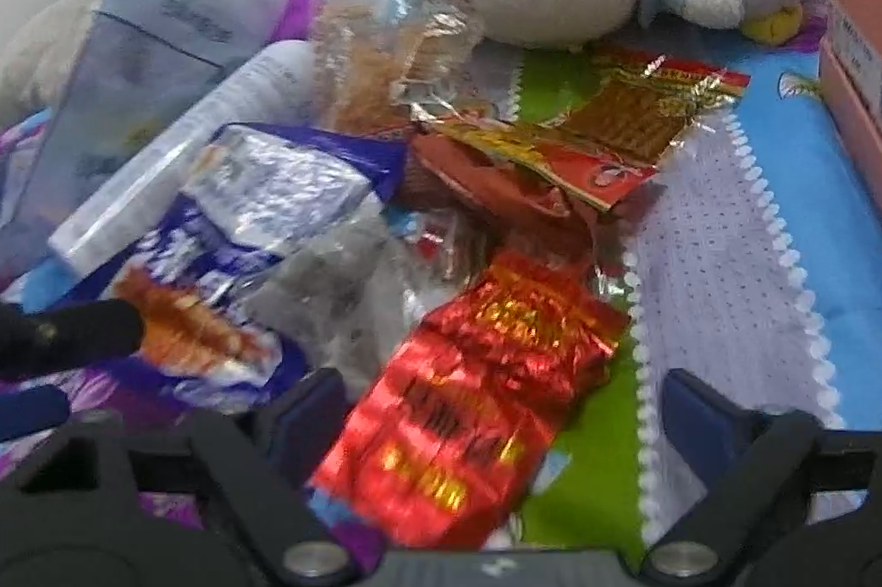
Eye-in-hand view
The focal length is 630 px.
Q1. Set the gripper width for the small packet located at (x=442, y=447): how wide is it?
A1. 0.055 metres

